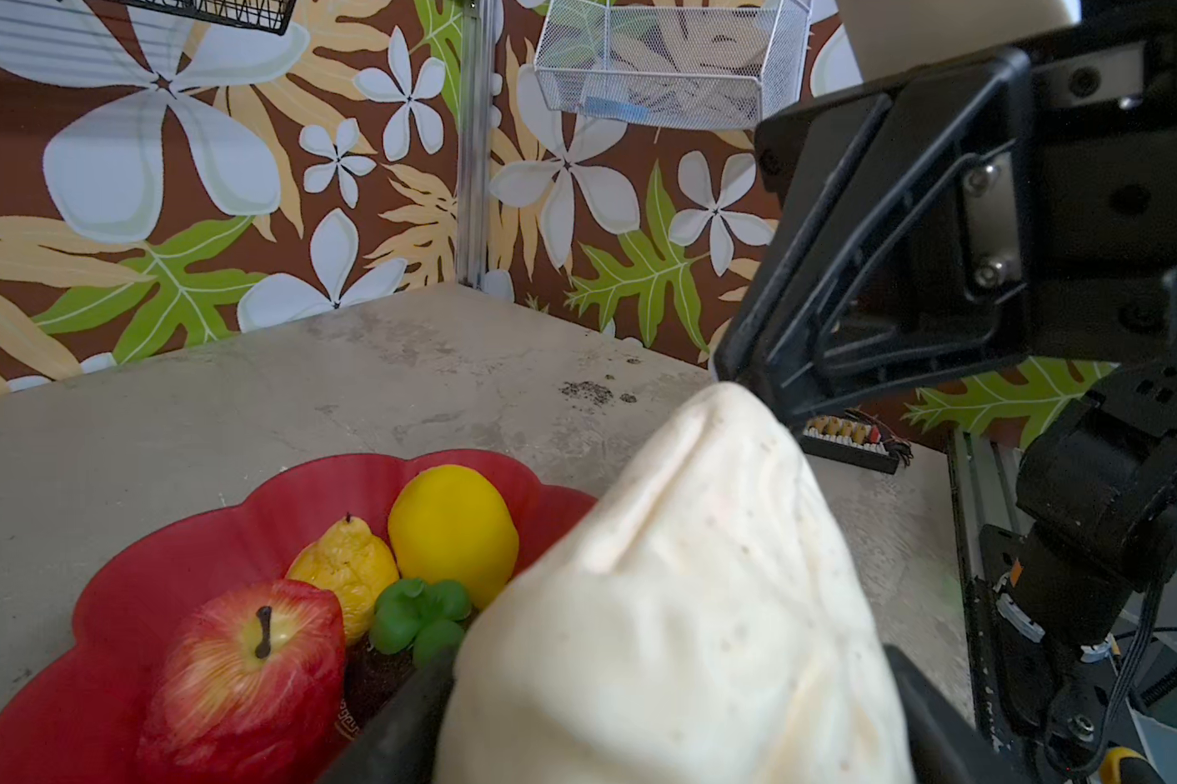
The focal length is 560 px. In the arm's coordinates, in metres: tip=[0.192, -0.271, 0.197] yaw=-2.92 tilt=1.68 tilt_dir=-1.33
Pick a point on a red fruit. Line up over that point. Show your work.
Red fruit: at (246, 699)
Where the gripper would land: (662, 687)
Gap right in the image ~ -0.133 m
Gap up in the image ~ 0.080 m (as if seen from straight overhead; perspective puts the point's pixel below the landing spot)
Image right, in the arm's axes = (cos(yaw), sin(yaw)) = (cos(-2.92), sin(-2.92)) = (-0.976, -0.220)
Image up, in the arm's axes = (-sin(yaw), cos(yaw)) = (0.220, -0.976)
Move = gap right * image right + gap up * image up = -0.133 * (-0.976, -0.220) + 0.080 * (0.220, -0.976) = (0.147, -0.049) m
New position = tip + move = (0.192, -0.271) + (0.147, -0.049) = (0.339, -0.320) m
Distance to move = sqrt(0.147**2 + (-0.049)**2) = 0.155 m
Lined up already (within 0.02 m)? 0.155 >= 0.02, so no
